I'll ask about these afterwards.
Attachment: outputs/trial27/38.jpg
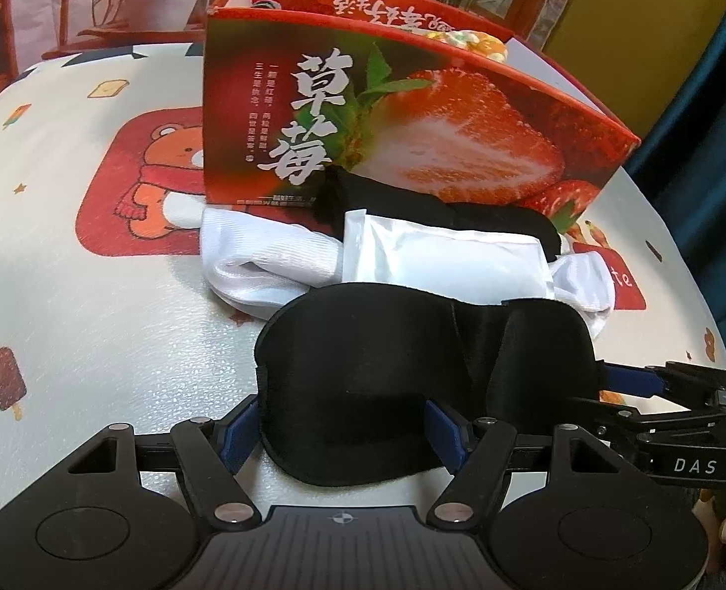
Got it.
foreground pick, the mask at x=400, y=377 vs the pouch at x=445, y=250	The mask.
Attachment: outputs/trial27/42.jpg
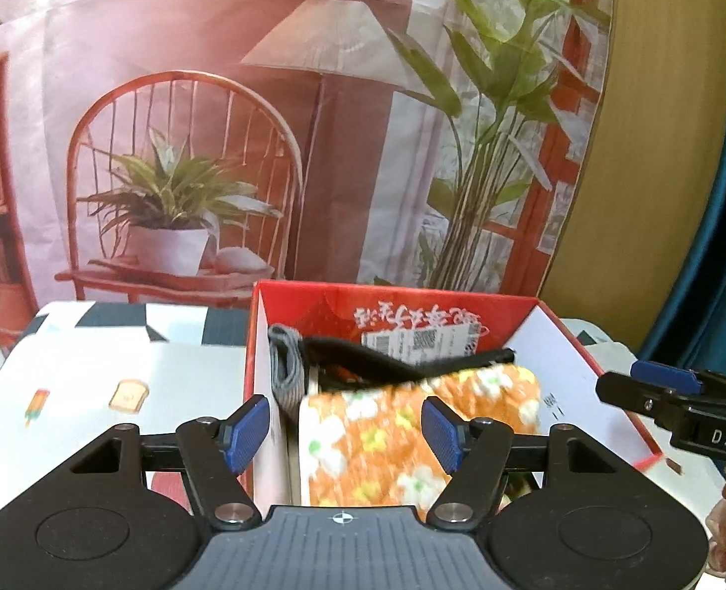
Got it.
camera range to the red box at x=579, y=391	29.2 centimeters.
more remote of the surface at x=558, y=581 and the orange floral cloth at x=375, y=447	The orange floral cloth at x=375, y=447.
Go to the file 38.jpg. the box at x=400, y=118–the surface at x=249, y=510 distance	19.0 centimeters.
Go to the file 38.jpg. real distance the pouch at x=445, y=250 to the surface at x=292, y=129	10.4 centimeters.
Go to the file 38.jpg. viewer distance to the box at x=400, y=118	18.6 centimeters.
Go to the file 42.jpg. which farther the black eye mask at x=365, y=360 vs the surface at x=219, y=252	The surface at x=219, y=252.
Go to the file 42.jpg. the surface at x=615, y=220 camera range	58.7 centimeters.
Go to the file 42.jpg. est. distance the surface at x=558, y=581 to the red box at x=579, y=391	30.8 centimeters.
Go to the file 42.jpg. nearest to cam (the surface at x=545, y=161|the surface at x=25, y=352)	The surface at x=25, y=352.
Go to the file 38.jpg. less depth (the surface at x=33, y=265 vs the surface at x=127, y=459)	The surface at x=127, y=459.
